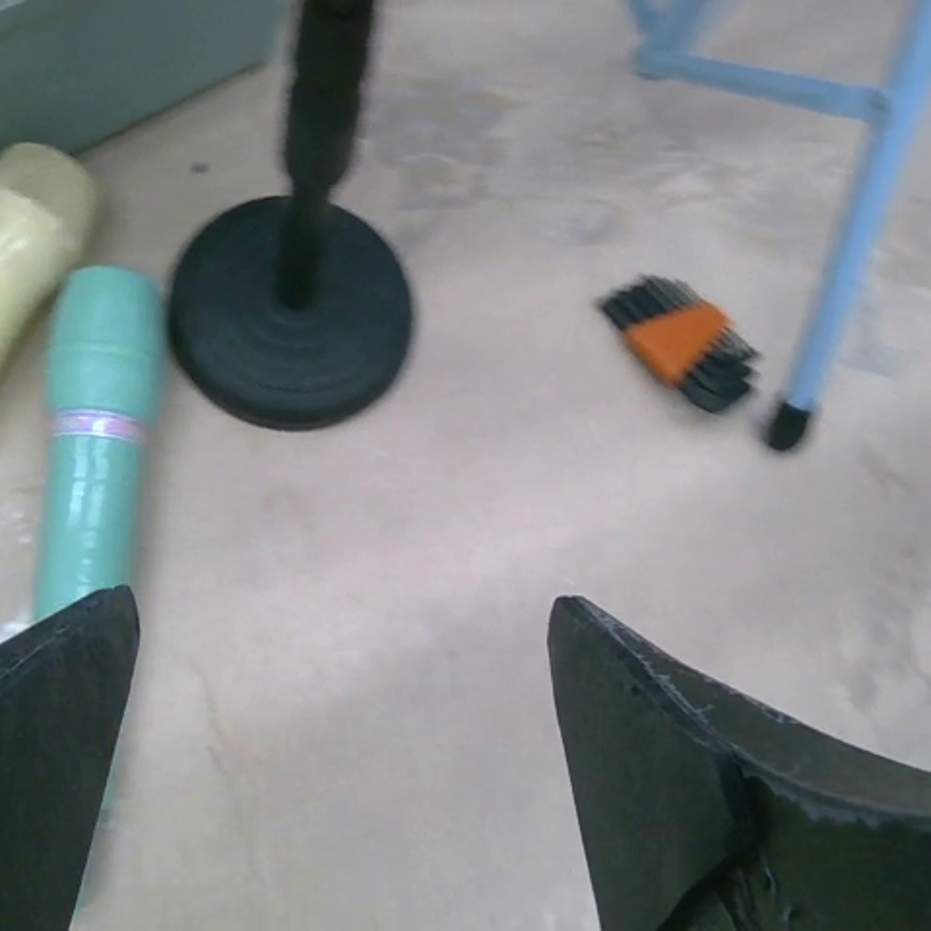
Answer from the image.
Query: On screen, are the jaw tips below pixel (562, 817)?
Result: No.
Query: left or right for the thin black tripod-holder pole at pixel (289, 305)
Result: Looks like left.
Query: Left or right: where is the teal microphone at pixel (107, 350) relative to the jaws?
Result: From what I can see, left.
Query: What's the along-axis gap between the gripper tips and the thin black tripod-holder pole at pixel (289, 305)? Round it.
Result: About 0.21 metres along the axis.
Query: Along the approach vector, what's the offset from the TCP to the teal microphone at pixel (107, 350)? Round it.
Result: Looks like 0.16 metres.
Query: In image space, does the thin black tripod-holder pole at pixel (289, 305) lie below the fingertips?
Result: No.
